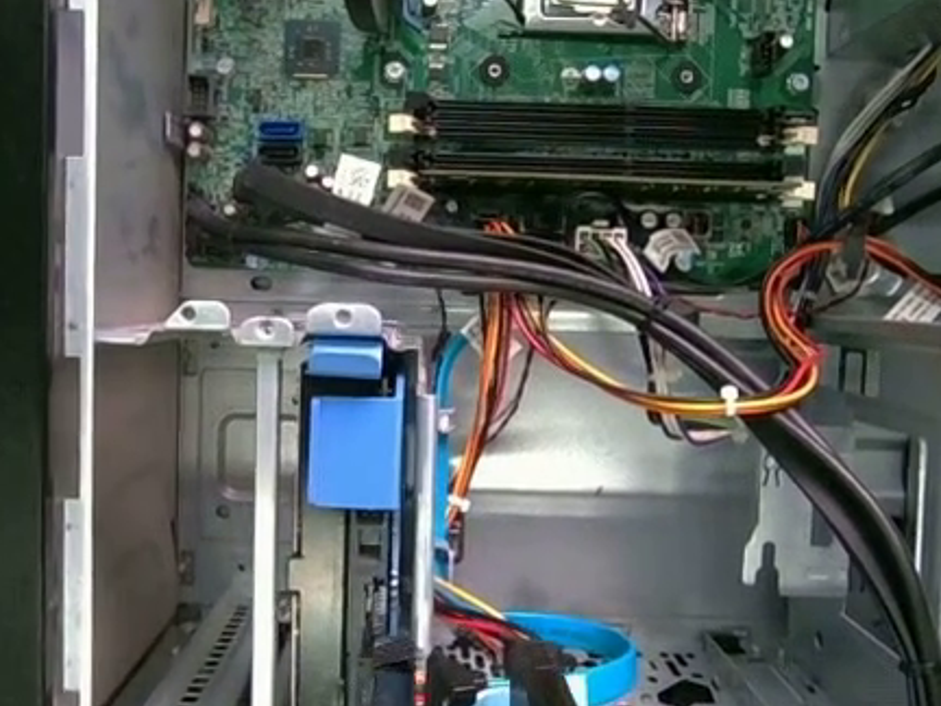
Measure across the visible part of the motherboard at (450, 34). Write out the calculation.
Real span ≈ 24.2 cm
Opposite edges: (191, 27), (814, 46)
Span in the image = √((814 - 191)² + (46 - 27)²) = 623 px
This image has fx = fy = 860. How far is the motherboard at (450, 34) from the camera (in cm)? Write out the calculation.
Distance from the camera = focal length · real span / span in the image = 860 · 24.2 / 623 = 33.4 cm
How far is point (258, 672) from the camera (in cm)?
20.7
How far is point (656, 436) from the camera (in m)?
0.357
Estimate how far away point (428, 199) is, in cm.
27.7
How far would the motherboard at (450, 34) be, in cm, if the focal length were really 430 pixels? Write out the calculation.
Distance from the camera = focal length · real span / span in the image = 430 · 24.2 / 623 = 16.7 cm
